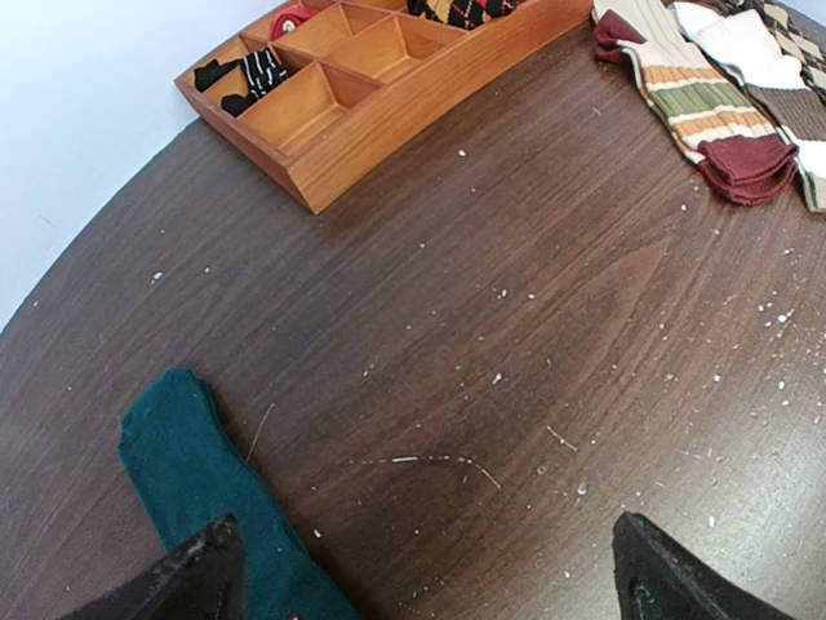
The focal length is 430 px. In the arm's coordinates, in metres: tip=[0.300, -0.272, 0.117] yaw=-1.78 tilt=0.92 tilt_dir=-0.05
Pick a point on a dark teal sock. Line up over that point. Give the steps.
Dark teal sock: at (190, 477)
Going straight down, the gripper lands at: (476, 534)
Gap right in the image ~ -0.159 m
Gap up in the image ~ 0.020 m
Image right, in the arm's axes = (cos(yaw), sin(yaw)) = (cos(-1.78), sin(-1.78)) = (-0.208, -0.978)
Image up, in the arm's axes = (-sin(yaw), cos(yaw)) = (0.978, -0.208)
Move = gap right * image right + gap up * image up = -0.159 * (-0.208, -0.978) + 0.020 * (0.978, -0.208) = (0.053, 0.151) m
Goal = tip + move = (0.300, -0.272) + (0.053, 0.151) = (0.353, -0.121) m
Distance to move = sqrt(0.053**2 + 0.151**2) = 0.160 m
Lined up to begin with (within 0.02 m)? 0.160 >= 0.02, so no
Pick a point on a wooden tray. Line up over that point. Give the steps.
Wooden tray: at (377, 61)
Going straight down, the gripper lands at: (476, 534)
Gap right in the image ~ -0.061 m
Gap up in the image ~ 0.355 m
Image right, in the arm's axes = (cos(yaw), sin(yaw)) = (cos(-1.78), sin(-1.78)) = (-0.208, -0.978)
Image up, in the arm's axes = (-sin(yaw), cos(yaw)) = (0.978, -0.208)
Move = gap right * image right + gap up * image up = -0.061 * (-0.208, -0.978) + 0.355 * (0.978, -0.208) = (0.360, -0.014) m
Goal = tip + move = (0.300, -0.272) + (0.360, -0.014) = (0.660, -0.286) m
Distance to move = sqrt(0.360**2 + (-0.014)**2) = 0.360 m
Lined up to begin with (within 0.02 m)? 0.360 >= 0.02, so no
